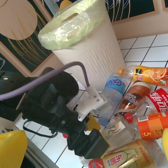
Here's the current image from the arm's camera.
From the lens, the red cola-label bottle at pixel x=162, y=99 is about 0.34 metres away.
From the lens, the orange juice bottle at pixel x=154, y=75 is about 0.42 metres away.
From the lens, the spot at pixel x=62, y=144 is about 0.49 metres away.
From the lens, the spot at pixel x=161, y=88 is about 0.36 metres away.
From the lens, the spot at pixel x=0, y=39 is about 0.73 metres away.
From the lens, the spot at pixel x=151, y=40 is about 0.64 metres away.
